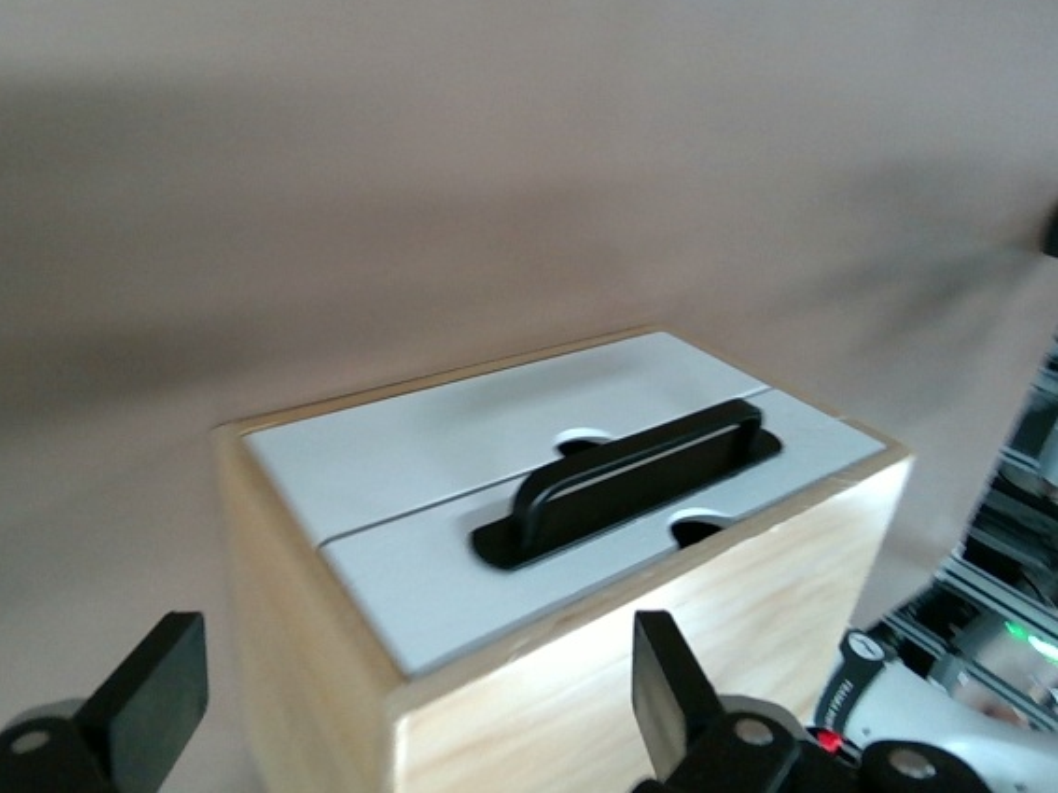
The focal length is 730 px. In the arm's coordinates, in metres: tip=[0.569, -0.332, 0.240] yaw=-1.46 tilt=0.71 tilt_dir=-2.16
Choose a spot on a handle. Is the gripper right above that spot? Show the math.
Handle: at (637, 480)
Where the gripper would land: (156, 273)
Error right in the picture: about 0.162 m
Error up in the picture: about -0.089 m
Picture right, in the arm's axes = (cos(yaw), sin(yaw)) = (cos(-1.46), sin(-1.46)) = (0.111, -0.994)
Picture up, in the arm's axes = (-sin(yaw), cos(yaw)) = (0.994, 0.111)
Move = error right * picture right + error up * picture up = 0.162 * (0.111, -0.994) + (-0.089) * (0.994, 0.111) = (-0.070, -0.171) m
New position = tip + move = (0.569, -0.332) + (-0.070, -0.171) = (0.499, -0.503) m
Distance to move = sqrt((-0.070)^2 + (-0.171)^2) = 0.185 m
Lined up (within 0.02 m)? 0.185 >= 0.02, so no
